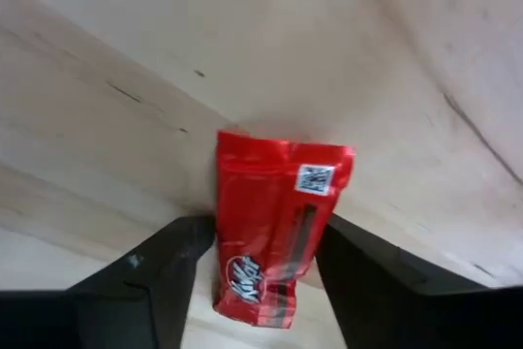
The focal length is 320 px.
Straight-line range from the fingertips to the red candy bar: 0.020 meters.
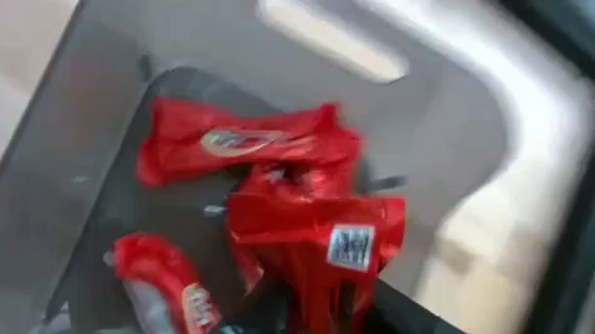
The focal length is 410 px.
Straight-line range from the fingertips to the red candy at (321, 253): 0.028 meters.
